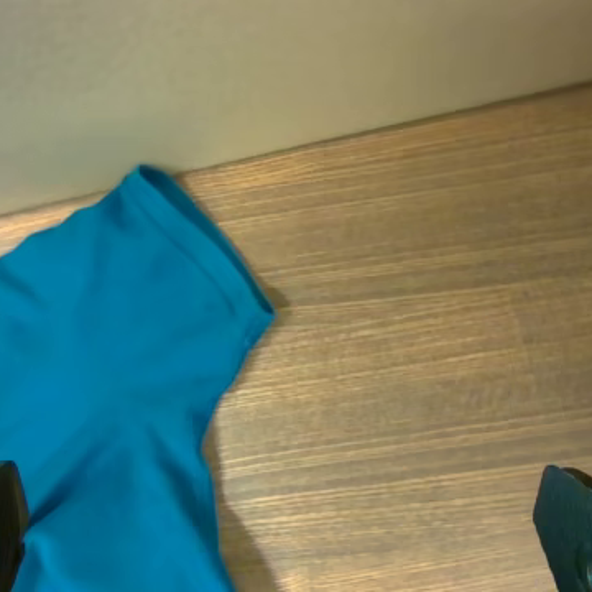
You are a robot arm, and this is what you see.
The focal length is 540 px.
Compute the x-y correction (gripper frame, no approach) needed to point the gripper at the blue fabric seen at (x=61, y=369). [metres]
Shift 0.165 metres to the left and 0.133 metres down.
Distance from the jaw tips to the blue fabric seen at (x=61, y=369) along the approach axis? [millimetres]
Close to 247 millimetres.
